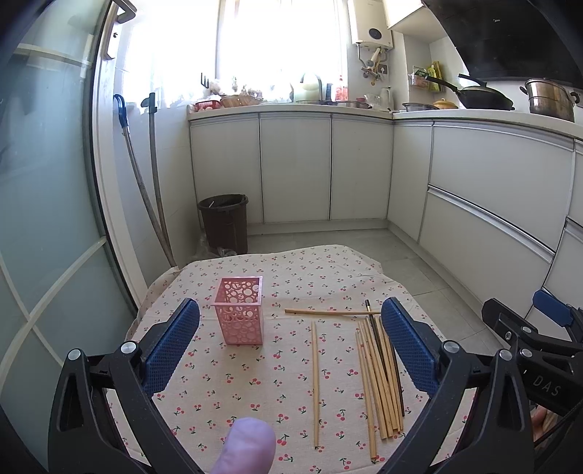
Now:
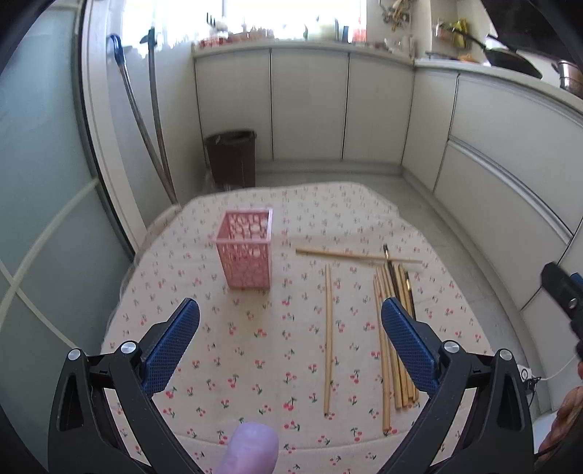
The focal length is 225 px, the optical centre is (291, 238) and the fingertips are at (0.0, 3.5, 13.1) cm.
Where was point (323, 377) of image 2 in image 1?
[312, 417]
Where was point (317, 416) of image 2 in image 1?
[308, 450]
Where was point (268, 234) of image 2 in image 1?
[259, 297]
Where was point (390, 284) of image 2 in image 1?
[371, 335]
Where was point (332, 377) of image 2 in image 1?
[320, 416]
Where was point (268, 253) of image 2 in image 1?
[260, 314]
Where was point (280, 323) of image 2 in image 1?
[272, 373]
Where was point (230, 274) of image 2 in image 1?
[226, 332]
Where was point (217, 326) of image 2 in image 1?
[216, 376]
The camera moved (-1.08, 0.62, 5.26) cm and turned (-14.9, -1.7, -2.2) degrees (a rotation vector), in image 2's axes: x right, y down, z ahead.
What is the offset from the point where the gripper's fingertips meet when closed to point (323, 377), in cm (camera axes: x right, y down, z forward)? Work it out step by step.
Same point in image 1: (312, 417)
Lens distortion: too large to triangulate
Estimated depth ~ 23.5 cm
Right of the camera ~ 3.9 cm
Down from the camera ~ 17.1 cm
Offset = (right, down, depth) - fingertips = (3.9, 17.1, 23.5) - (0.0, 3.5, 13.1) = (3.9, 13.6, 10.4) cm
If I closed now, would that point be between the fingertips? no
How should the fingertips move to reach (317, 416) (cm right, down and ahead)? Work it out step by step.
Same point in image 1: (308, 450)
Lens distortion: too large to triangulate
Estimated depth ~ 19.5 cm
Right of the camera ~ 2.9 cm
Down from the camera ~ 20.4 cm
Offset = (right, down, depth) - fingertips = (2.9, 20.4, 19.5) - (0.0, 3.5, 13.1) = (2.9, 16.9, 6.4) cm
If I closed now, would that point be between the fingertips? no
